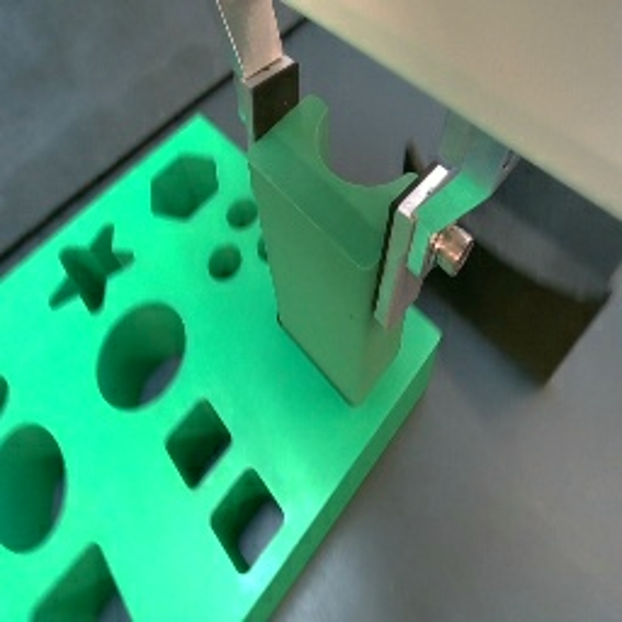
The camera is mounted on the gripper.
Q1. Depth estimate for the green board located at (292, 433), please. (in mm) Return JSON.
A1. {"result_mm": 191}

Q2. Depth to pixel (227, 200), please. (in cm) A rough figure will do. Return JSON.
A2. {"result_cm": 26}

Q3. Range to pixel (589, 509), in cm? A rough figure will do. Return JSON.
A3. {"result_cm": 21}

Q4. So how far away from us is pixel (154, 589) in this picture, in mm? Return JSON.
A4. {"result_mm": 167}

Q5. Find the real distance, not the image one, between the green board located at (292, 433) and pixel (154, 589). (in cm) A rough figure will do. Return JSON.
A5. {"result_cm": 8}

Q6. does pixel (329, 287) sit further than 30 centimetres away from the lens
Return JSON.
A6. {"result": false}

